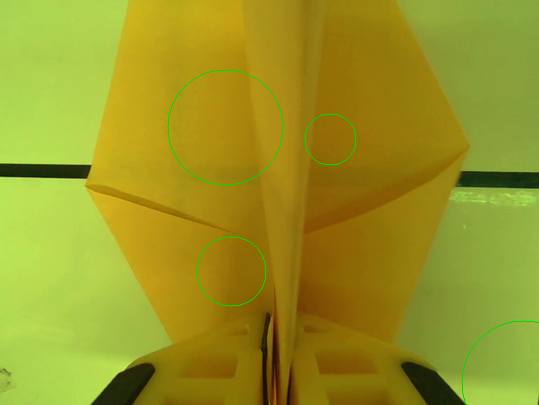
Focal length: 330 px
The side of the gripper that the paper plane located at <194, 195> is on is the left.
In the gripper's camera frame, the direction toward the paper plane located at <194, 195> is up.
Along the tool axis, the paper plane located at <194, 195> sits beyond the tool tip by 1.4 cm.
